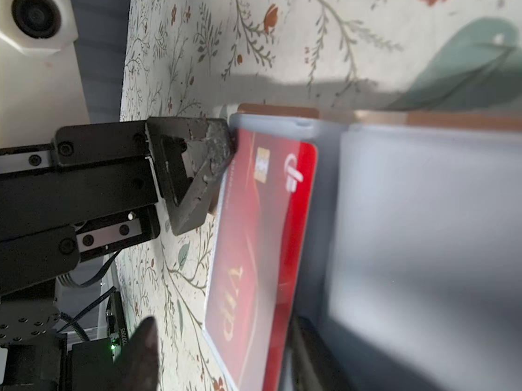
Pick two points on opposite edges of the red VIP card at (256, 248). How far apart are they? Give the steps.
Real span ~ 8.5 cm
Edges: (233, 384), (276, 136)
Span in pixels = sqrt((276 - 233)**2 + (384 - 136)**2) = 252 px
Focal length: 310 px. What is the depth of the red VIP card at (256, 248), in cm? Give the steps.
Depth = focal length * real span / span in pixels = 310 * 8.5 / 252 = 10.5 cm
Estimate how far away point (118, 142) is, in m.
0.18
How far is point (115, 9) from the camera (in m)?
0.57
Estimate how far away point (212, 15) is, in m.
0.21
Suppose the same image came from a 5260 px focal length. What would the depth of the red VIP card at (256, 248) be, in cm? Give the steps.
Depth = focal length * real span / span in pixels = 5260 * 8.5 / 252 = 177.4 cm
